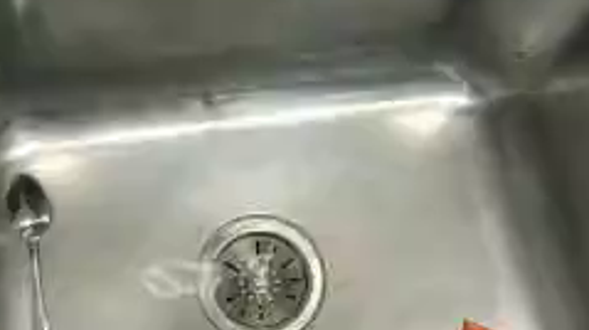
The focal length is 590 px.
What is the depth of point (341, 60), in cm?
54.1
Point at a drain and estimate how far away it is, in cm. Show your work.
Position in the image: (259, 291)
Edge pixels: (203, 280), (324, 280)
Span in pixels = 324 - 203 = 121 px
Real span: about 10.8 cm
Distance from the camera = focal length * real span / span in pixels = 590 * 10.8 / 121 = 52.7 cm
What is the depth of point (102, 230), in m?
0.536
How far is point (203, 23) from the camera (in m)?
0.469
